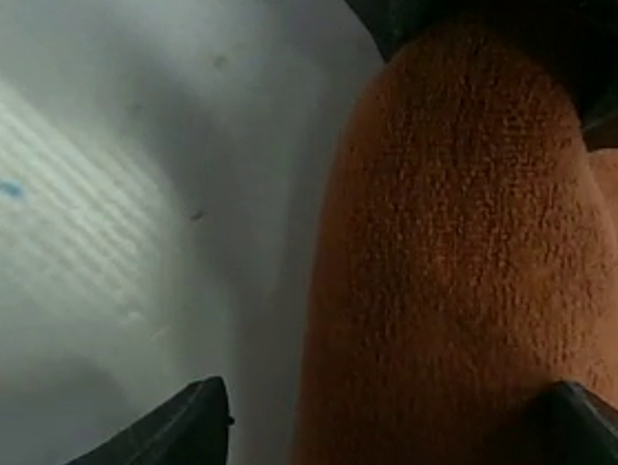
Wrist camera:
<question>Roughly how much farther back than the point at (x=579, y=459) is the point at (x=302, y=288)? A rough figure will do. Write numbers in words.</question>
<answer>Seventy-eight millimetres</answer>
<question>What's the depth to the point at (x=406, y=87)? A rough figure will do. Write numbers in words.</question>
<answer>One hundred forty-five millimetres</answer>
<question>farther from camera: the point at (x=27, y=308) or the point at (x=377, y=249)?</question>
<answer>The point at (x=27, y=308)</answer>
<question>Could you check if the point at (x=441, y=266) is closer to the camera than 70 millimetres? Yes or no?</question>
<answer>No</answer>
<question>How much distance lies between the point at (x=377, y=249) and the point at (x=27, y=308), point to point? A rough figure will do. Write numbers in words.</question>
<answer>Sixty-nine millimetres</answer>
